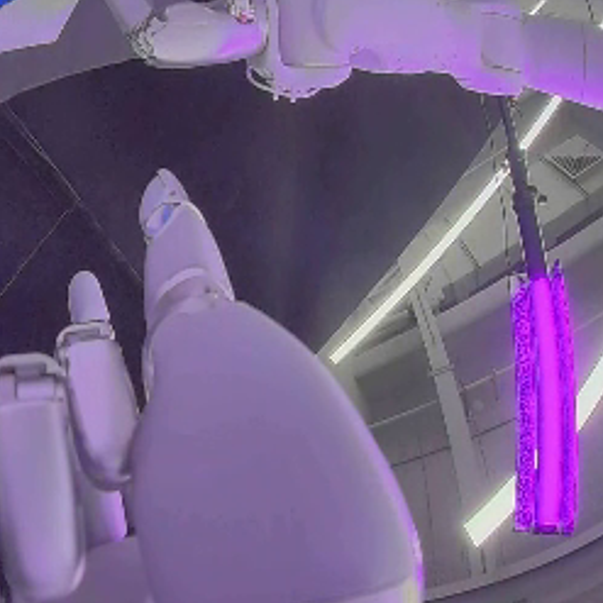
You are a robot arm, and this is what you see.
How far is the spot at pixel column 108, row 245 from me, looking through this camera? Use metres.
0.935m
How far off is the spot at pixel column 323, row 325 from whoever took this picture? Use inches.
54.0in
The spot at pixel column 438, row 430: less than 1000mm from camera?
no
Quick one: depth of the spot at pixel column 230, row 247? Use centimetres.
105.4cm
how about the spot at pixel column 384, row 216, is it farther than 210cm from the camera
no
